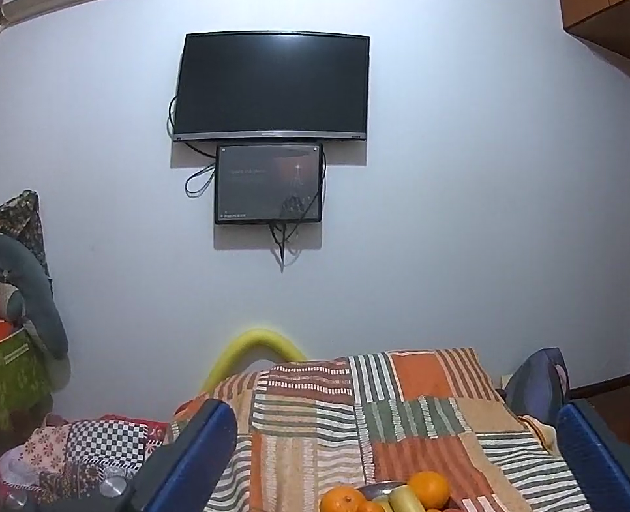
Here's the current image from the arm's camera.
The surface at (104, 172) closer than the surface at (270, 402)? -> No
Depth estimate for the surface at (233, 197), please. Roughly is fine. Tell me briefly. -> The surface at (233, 197) sits about 1.4 m away.
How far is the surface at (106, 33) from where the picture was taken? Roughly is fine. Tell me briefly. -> Roughly 1.4 m.
